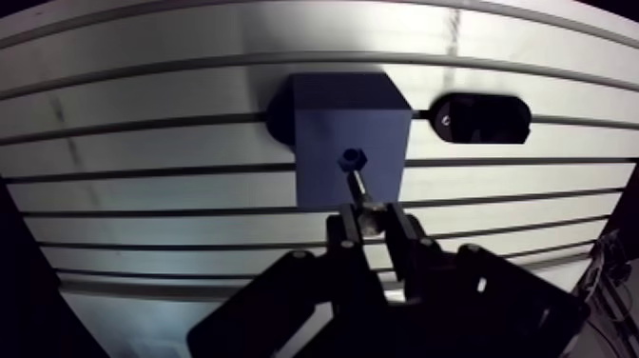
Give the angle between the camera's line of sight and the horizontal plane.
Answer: Roughly 54°
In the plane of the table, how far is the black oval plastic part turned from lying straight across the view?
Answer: Roughly 14°
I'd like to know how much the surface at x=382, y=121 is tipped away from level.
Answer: Roughly 2°
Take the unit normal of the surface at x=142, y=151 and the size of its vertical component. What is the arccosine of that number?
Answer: Roughly 0°
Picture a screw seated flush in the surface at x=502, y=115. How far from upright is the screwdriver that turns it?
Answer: Roughly 73°
